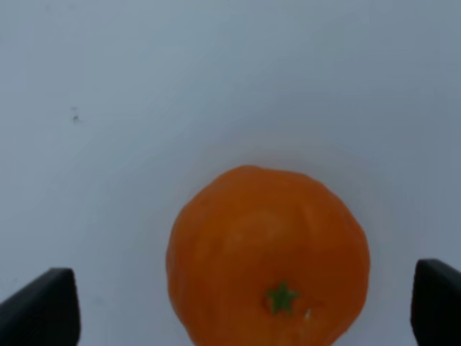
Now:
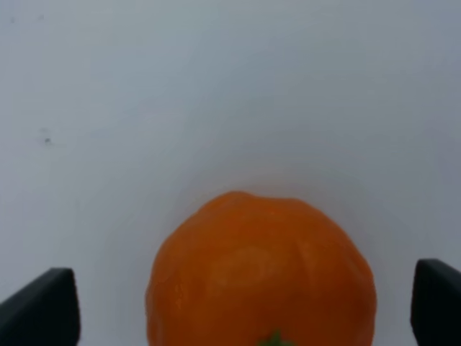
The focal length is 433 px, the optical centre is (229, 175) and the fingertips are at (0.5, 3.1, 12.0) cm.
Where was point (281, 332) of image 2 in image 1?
[287, 283]
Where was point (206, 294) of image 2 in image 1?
[223, 249]
